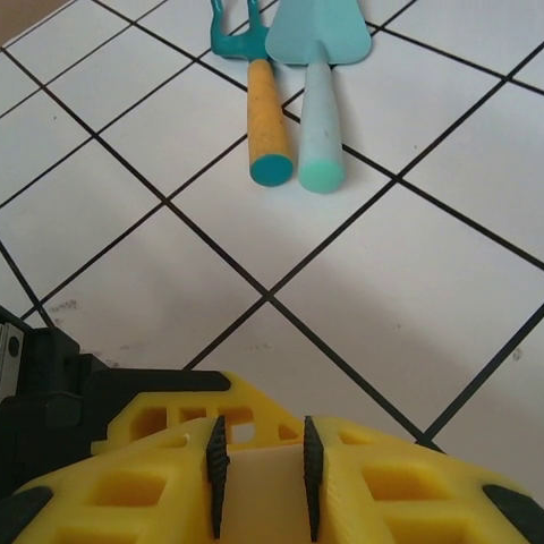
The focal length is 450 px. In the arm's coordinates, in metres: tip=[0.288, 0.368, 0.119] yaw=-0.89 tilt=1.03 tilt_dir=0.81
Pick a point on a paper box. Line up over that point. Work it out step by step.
Paper box: pixel (262, 499)
Spot straight below the gripper: (276, 452)
Offset right in the image ~ -0.004 m
Offset up in the image ~ -0.010 m
Image right, in the arm's axes = (cos(yaw), sin(yaw)) = (cos(-0.89), sin(-0.89)) = (0.629, -0.777)
Image up, in the arm's axes = (-sin(yaw), cos(yaw)) = (0.777, 0.629)
Move = offset right * image right + offset up * image up = -0.004 * (0.629, -0.777) + (-0.010) * (0.777, 0.629) = (-0.010, -0.003) m
Goal = tip + move = (0.288, 0.368) + (-0.010, -0.003) = (0.278, 0.365) m
Distance to move = sqrt((-0.010)**2 + (-0.003)**2) = 0.010 m
Lined up before moving (within 0.02 m)? 0.010 < 0.02, so yes
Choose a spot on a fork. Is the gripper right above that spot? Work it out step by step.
Fork: pixel (256, 91)
Spot straight below the gripper: (276, 452)
Offset right in the image ~ -0.020 m
Offset up in the image ~ 0.235 m
Image right, in the arm's axes = (cos(yaw), sin(yaw)) = (cos(-0.89), sin(-0.89)) = (0.629, -0.777)
Image up, in the arm's axes = (-sin(yaw), cos(yaw)) = (0.777, 0.629)
Move = offset right * image right + offset up * image up = -0.020 * (0.629, -0.777) + 0.235 * (0.777, 0.629) = (0.170, 0.163) m
Goal = tip + move = (0.288, 0.368) + (0.170, 0.163) = (0.458, 0.531) m
Distance to move = sqrt(0.170**2 + 0.163**2) = 0.236 m
Lined up (within 0.02 m)? 0.236 >= 0.02, so no
